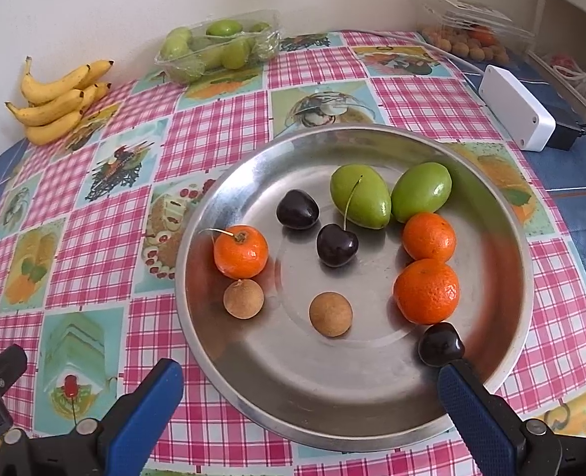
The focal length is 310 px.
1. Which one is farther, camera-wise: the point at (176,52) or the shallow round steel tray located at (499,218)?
The point at (176,52)
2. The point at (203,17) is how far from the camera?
About 16.6 inches
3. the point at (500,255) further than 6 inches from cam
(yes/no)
Yes
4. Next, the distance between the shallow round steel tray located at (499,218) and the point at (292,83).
About 11.2 inches
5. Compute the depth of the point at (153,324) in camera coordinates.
About 8.3 inches
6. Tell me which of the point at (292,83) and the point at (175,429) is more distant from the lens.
The point at (292,83)
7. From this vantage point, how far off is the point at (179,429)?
About 6.5 inches
